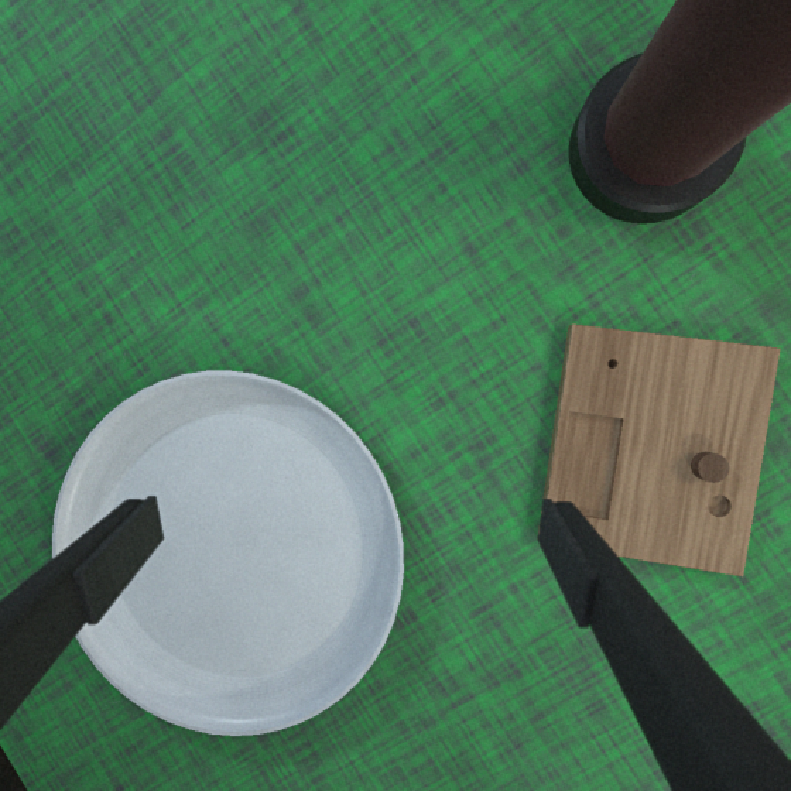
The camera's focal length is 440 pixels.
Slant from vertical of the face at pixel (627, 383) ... 90°
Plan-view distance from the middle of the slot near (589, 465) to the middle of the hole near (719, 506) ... 76 millimetres
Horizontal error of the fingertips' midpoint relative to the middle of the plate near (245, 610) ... 138 millimetres
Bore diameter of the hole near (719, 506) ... 13 millimetres
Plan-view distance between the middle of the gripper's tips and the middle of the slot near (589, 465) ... 109 millimetres
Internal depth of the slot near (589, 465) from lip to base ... 4 millimetres
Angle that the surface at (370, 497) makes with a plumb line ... 69°
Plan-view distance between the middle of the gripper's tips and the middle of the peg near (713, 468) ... 174 millimetres
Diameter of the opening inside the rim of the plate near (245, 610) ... 224 millimetres
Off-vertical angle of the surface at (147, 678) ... 61°
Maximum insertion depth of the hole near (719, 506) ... 4 millimetres
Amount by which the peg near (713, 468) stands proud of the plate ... 7 millimetres
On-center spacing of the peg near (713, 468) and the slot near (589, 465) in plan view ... 65 millimetres
